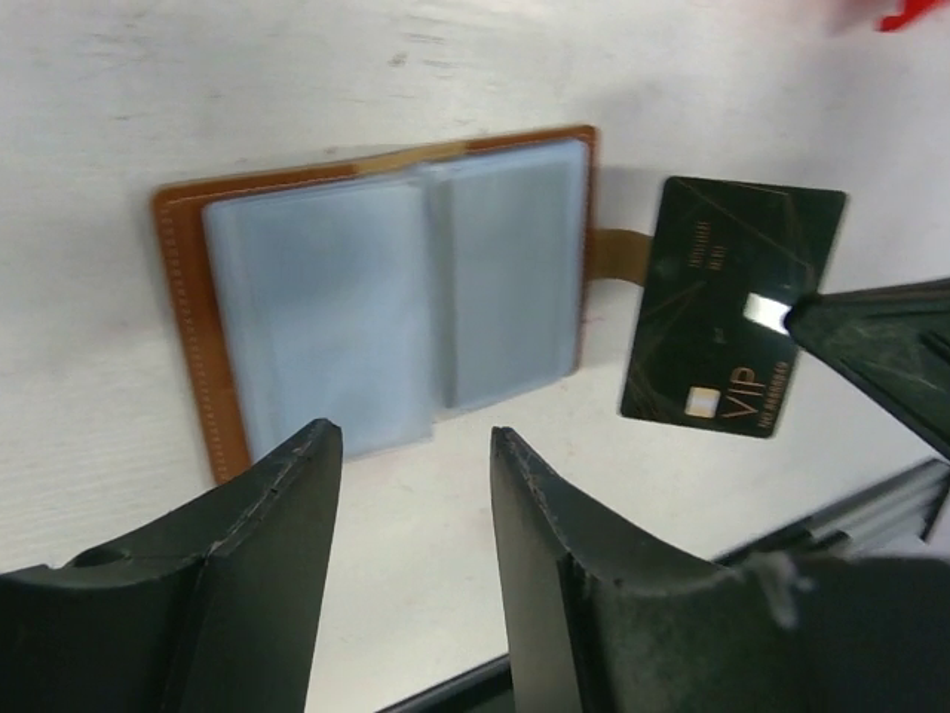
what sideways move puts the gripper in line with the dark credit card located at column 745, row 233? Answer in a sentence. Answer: Seen from the wrist camera, the dark credit card located at column 745, row 233 is offset from the fingertips by 0.099 metres to the right.
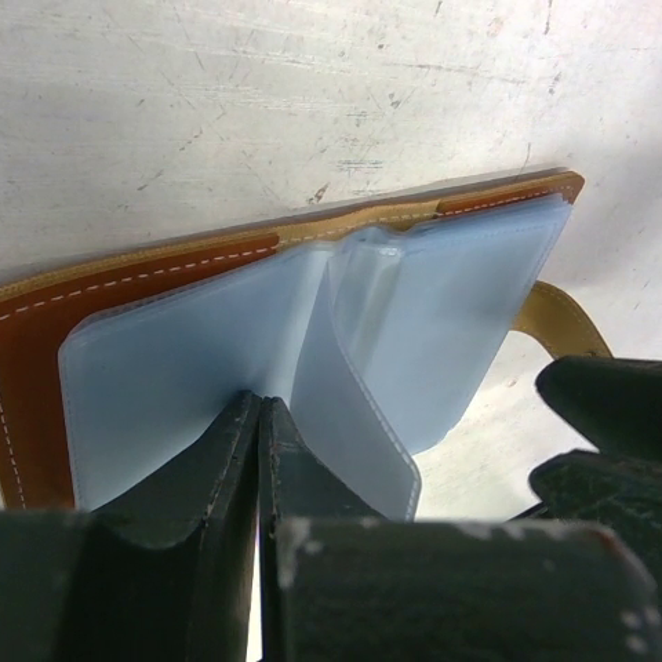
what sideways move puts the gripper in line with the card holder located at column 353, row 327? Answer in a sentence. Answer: Seen from the wrist camera, the card holder located at column 353, row 327 is offset from the fingertips by 0.022 metres to the right.
